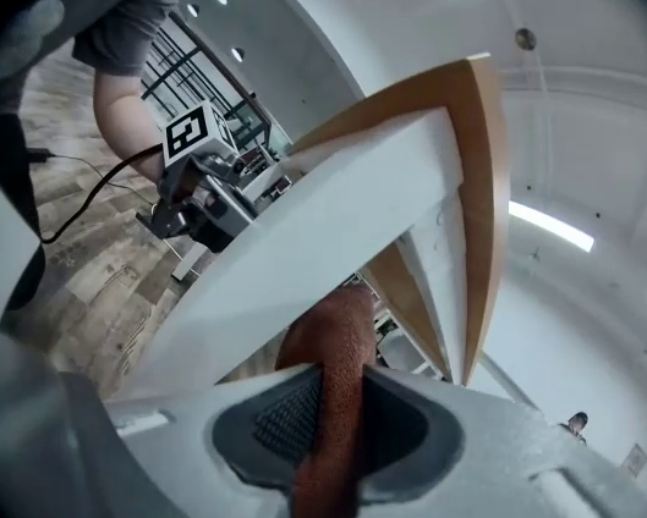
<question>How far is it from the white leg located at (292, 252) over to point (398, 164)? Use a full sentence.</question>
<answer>The direct distance between the white leg located at (292, 252) and point (398, 164) works out to 66 mm.</answer>
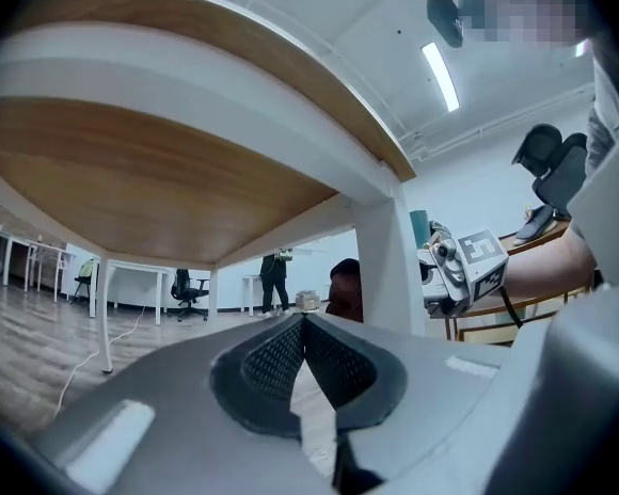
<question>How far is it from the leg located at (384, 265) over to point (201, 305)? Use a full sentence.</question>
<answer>The direct distance between the leg located at (384, 265) and point (201, 305) works out to 3320 mm.</answer>
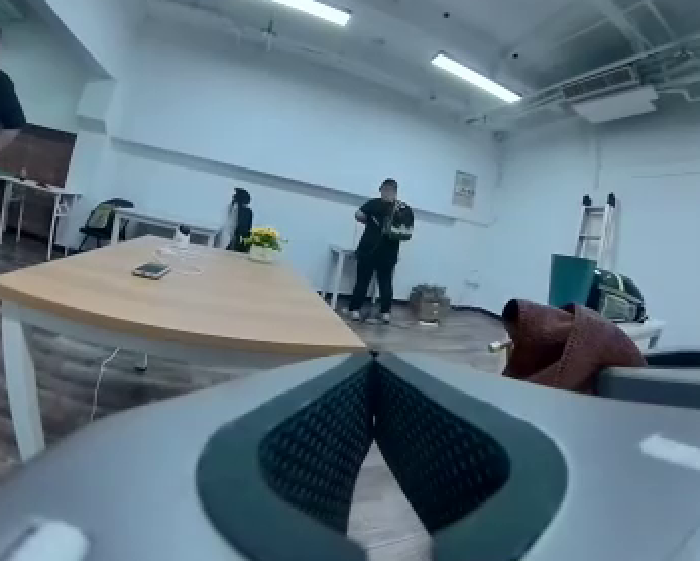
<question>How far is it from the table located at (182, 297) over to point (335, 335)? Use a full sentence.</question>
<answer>The direct distance between the table located at (182, 297) and point (335, 335) works out to 390 mm.</answer>
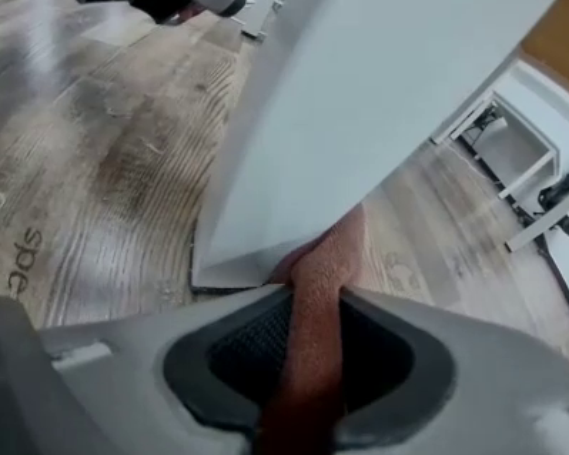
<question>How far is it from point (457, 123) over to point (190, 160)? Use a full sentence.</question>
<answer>The direct distance between point (457, 123) and point (190, 160) works out to 1302 mm.</answer>
